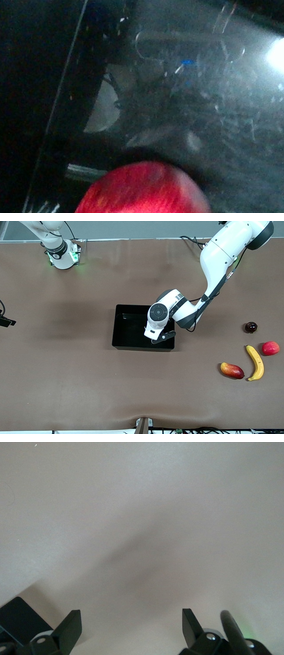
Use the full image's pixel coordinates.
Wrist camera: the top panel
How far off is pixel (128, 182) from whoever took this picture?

135 millimeters

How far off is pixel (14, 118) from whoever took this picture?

148 millimeters

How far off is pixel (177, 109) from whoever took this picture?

164 millimeters

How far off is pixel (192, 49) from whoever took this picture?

156 millimeters

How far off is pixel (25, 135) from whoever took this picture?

163 millimeters

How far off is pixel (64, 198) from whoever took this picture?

189 millimeters

